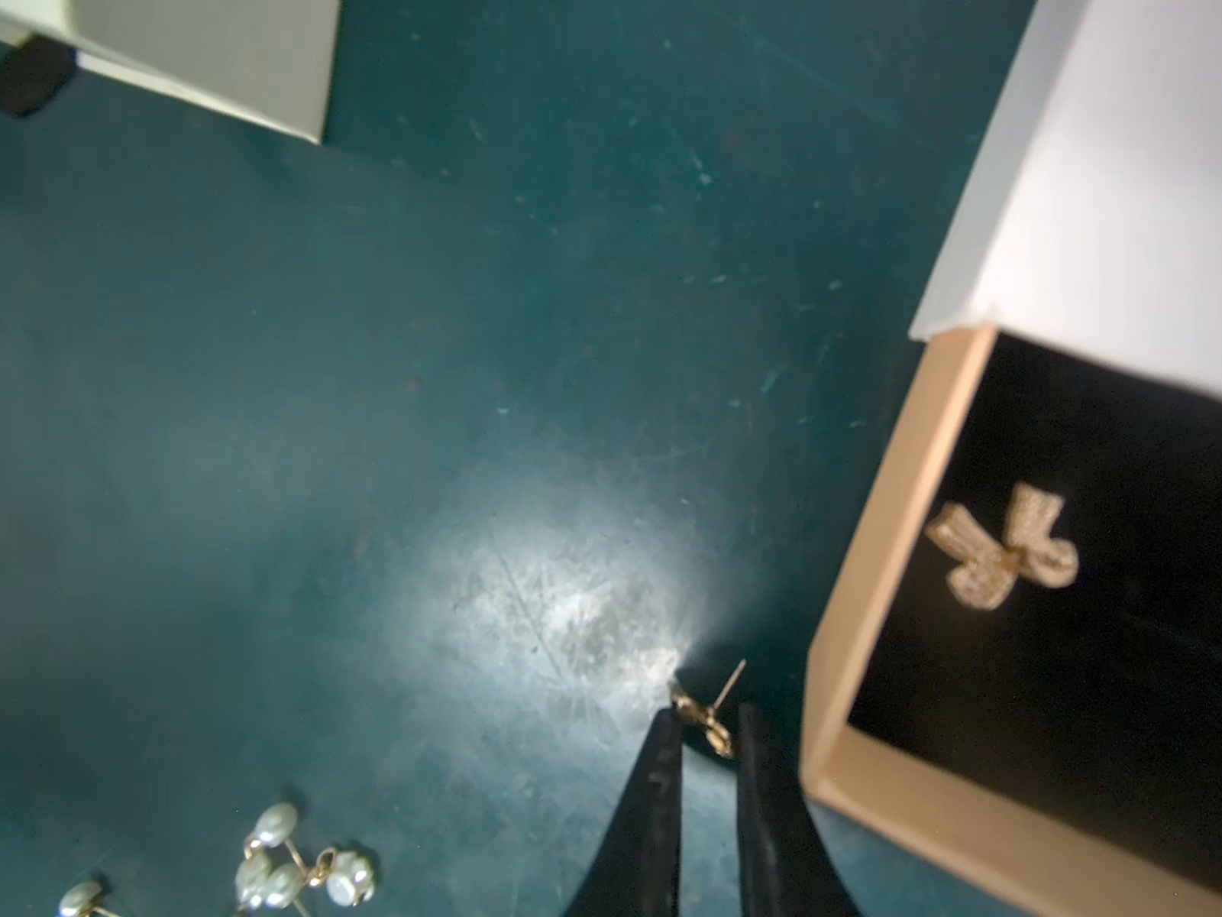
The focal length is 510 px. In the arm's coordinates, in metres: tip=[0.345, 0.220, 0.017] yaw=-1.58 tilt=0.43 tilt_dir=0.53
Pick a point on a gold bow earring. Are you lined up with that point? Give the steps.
Gold bow earring: pixel (1052, 571)
Spot straight below the gripper: (720, 723)
Error right in the image ≈ 0.054 m
Error up in the image ≈ 0.035 m
Image right, in the arm's axes = (cos(yaw), sin(yaw)) = (cos(-1.58), sin(-1.58)) = (-0.009, -1.000)
Image up, in the arm's axes = (-sin(yaw), cos(yaw)) = (1.000, -0.009)
Move = error right · image right + error up · image up = 0.054 · (-0.009, -1.000) + 0.035 · (1.000, -0.009) = (0.035, -0.054) m
Goal = tip + move = (0.345, 0.220) + (0.035, -0.054) = (0.380, 0.166) m
Length of the move = √(0.035² + (-0.054)²) = 0.064 m
Lined up (within 0.02 m)? 0.064 ≥ 0.02, so no
